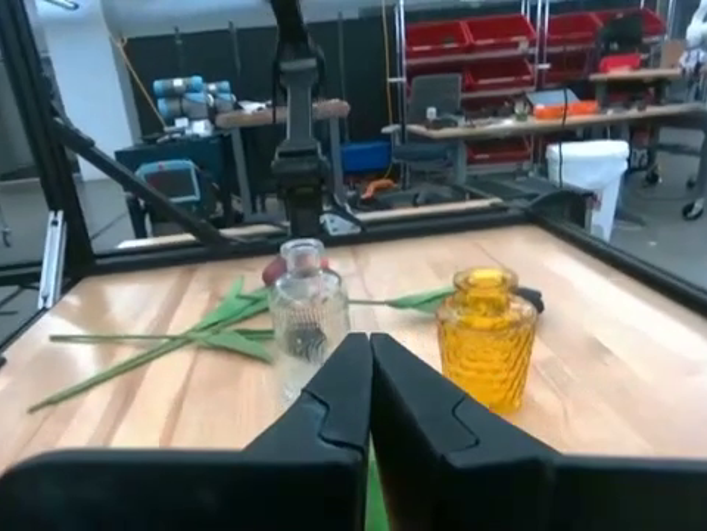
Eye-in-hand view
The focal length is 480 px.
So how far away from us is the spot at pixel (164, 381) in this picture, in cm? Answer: 42.5 cm
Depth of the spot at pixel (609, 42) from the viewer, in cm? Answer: 404.4 cm
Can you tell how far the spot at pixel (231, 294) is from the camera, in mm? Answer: 593 mm
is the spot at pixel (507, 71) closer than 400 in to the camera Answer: yes
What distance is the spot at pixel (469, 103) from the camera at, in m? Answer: 3.766 m
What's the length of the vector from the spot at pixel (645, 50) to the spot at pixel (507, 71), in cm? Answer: 107.0 cm
